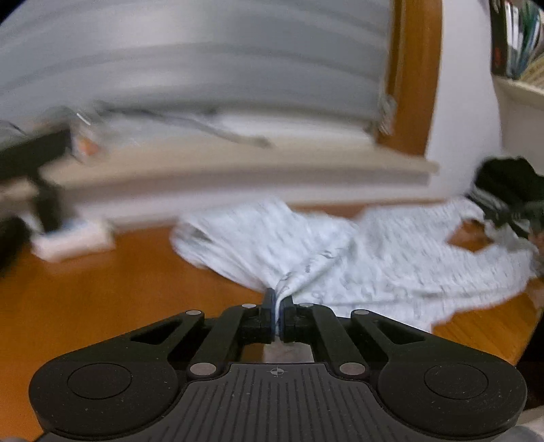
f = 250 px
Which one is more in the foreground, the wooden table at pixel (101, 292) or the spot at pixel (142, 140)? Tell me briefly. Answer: The nearer one is the wooden table at pixel (101, 292).
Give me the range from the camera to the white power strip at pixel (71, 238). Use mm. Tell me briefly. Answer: About 265 mm from the camera.
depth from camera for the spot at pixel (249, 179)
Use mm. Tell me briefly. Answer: About 422 mm from the camera.
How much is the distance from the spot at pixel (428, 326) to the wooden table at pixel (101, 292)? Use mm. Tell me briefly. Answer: I get 352 mm.
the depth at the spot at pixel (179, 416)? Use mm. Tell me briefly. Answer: Close to 41 mm.
